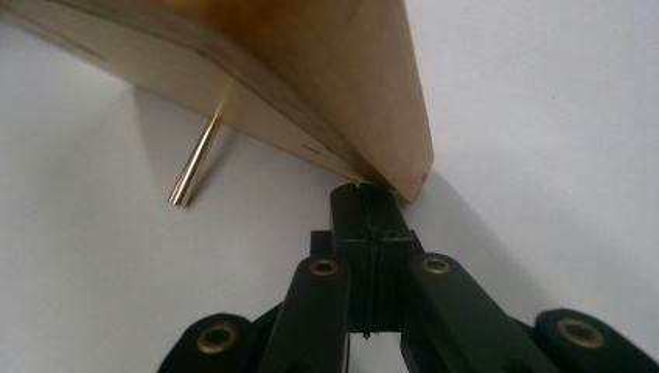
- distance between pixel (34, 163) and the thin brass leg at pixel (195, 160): 8.7 cm
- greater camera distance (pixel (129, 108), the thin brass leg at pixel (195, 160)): pixel (129, 108)
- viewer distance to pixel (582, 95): 14.7 cm
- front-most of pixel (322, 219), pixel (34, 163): pixel (322, 219)
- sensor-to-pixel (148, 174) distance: 15.6 cm
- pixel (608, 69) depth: 15.2 cm
